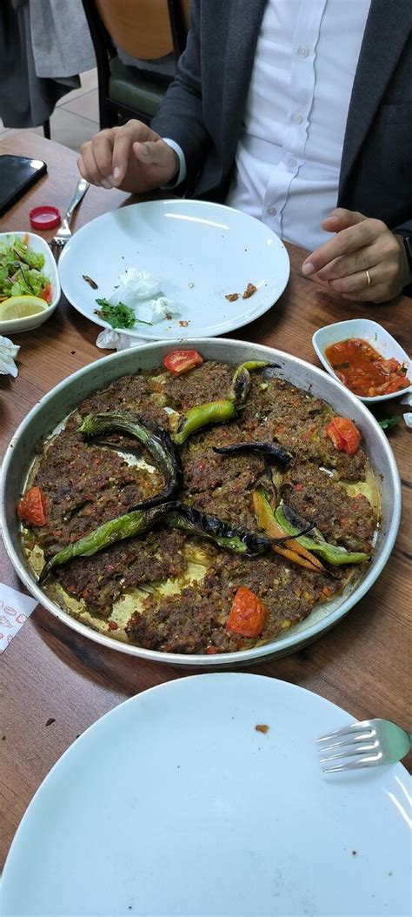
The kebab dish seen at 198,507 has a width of 30.7 centimetres.
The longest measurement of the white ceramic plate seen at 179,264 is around 26.8 centimetres.
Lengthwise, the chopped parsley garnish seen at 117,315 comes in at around 6.3 centimetres.
